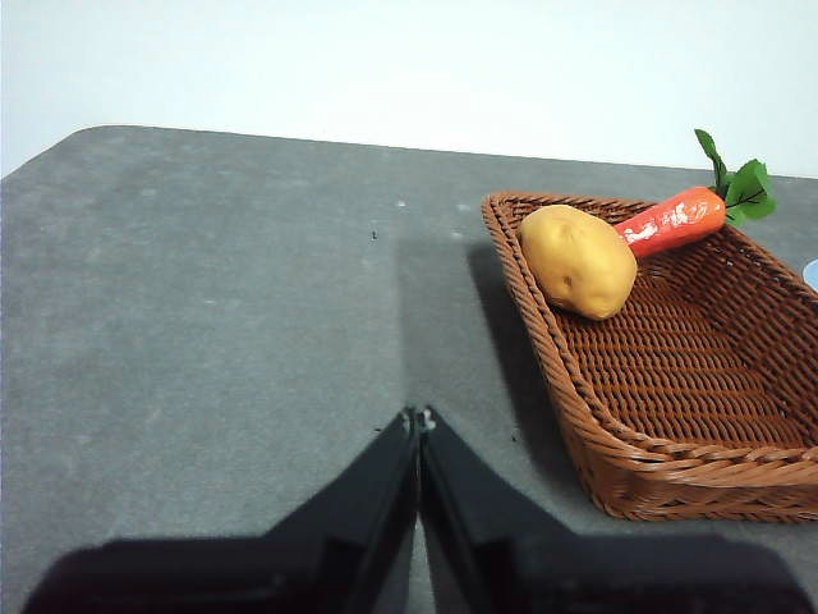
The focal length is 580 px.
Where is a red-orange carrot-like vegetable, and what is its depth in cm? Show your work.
Location: (670, 219)
Edges: (663, 202), (682, 243)
Apparent span = √((682 - 663)² + (243 - 202)²) = 45 px
True span ≈ 3.5 cm
Distance from the camera = focal length × true span / apparent span = 580 × 3.5 / 45 = 45.1 cm
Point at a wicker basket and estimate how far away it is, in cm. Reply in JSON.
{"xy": [716, 371], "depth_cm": 37.1}
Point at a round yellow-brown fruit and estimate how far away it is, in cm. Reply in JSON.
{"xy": [578, 260], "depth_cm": 37.5}
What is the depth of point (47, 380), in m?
0.31
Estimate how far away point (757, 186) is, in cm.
42.9
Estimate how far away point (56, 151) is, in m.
0.61
